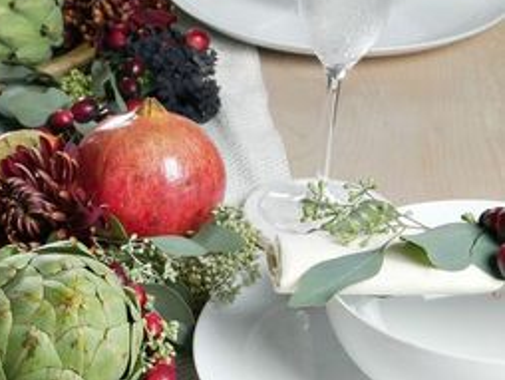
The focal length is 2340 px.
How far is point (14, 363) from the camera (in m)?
1.268
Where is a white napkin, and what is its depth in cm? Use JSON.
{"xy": [384, 283], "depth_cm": 128.7}
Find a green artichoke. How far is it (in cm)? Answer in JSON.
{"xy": [52, 327], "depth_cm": 125.9}
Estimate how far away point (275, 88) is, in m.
1.743
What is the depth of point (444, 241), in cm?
129.1
